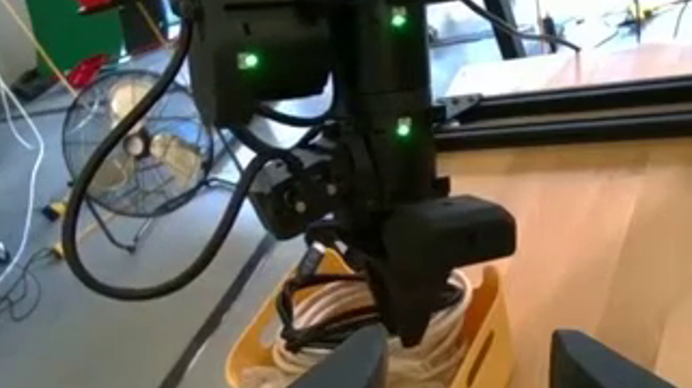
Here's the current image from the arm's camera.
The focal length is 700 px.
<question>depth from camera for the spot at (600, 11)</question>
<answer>2573 mm from the camera.</answer>
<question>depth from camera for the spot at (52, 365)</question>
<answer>2420 mm from the camera.</answer>
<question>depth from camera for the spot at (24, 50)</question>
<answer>5152 mm from the camera.</answer>
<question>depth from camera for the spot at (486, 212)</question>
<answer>348 mm from the camera.</answer>
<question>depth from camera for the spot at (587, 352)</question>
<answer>92 mm from the camera.</answer>
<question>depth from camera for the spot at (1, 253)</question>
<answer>3295 mm from the camera.</answer>
